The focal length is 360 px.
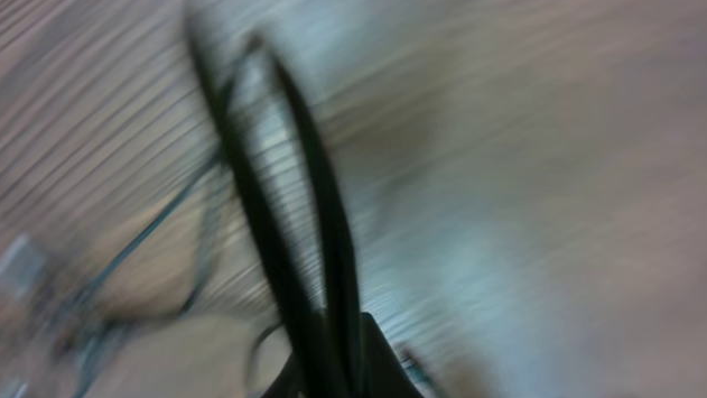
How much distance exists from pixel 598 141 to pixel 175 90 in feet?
0.920

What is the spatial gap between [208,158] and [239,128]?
0.029 m

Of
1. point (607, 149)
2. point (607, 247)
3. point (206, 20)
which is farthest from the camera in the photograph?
point (607, 247)

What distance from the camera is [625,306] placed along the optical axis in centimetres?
29.0

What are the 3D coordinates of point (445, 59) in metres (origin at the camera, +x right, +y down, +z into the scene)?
(0.057, -0.086, 0.225)

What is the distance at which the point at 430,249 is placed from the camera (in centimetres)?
26.6

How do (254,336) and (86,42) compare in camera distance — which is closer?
(86,42)

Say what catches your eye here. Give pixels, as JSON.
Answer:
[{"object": "cables", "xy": [249, 199]}]

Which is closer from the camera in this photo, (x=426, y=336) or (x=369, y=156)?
(x=369, y=156)

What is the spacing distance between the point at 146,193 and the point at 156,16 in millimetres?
112

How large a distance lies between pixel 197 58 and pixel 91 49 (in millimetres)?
63

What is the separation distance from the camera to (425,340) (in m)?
0.292

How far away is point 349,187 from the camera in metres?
0.249

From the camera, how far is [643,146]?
248mm

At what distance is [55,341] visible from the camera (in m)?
0.278

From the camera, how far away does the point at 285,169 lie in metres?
0.243

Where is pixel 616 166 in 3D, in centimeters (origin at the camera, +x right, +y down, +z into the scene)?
(18.4, -2.3, 25.2)

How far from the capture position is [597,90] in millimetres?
235
